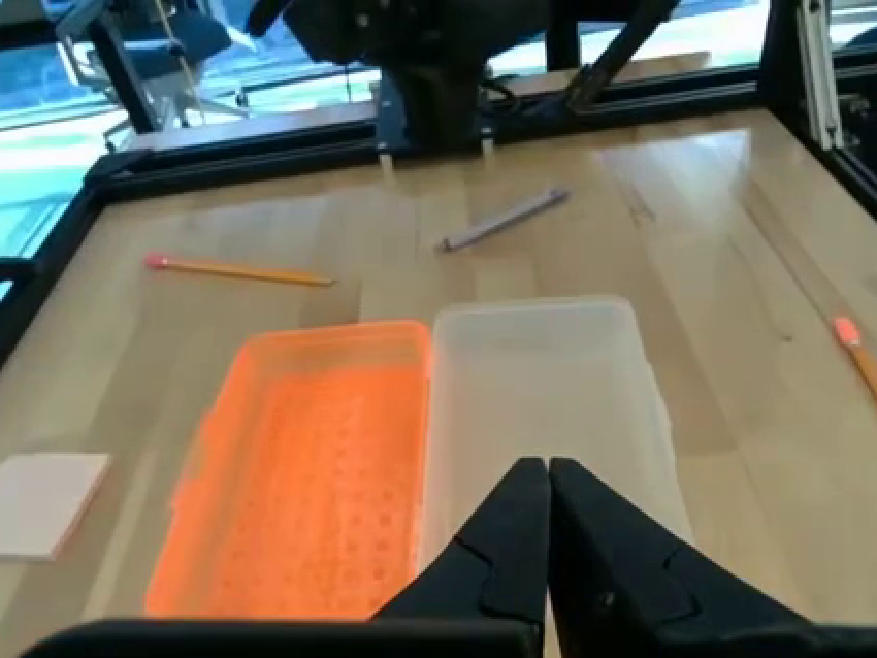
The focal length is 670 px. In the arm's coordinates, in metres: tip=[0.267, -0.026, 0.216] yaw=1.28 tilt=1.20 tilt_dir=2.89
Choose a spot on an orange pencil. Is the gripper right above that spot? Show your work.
Orange pencil: at (845, 329)
Going straight down, the gripper lands: below the picture
Gap right in the picture ≈ 0.211 m
Gap up in the picture ≈ 0.292 m
Picture right, in the arm's axes = (cos(yaw), sin(yaw)) = (cos(1.28), sin(1.28)) = (0.287, 0.958)
Picture up, in the arm's axes = (-sin(yaw), cos(yaw)) = (-0.958, 0.287)
Move = gap right × picture right + gap up × picture up = 0.211 × (0.287, 0.958) + 0.292 × (-0.958, 0.287) = (-0.219, 0.286) m
Target = tip + move = (0.267, -0.026) + (-0.219, 0.286) = (0.048, 0.260) m
Distance to move = √((-0.219)² + 0.286²) = 0.360 m
Lined up (within 0.02 m)? 0.360 ≥ 0.02, so no
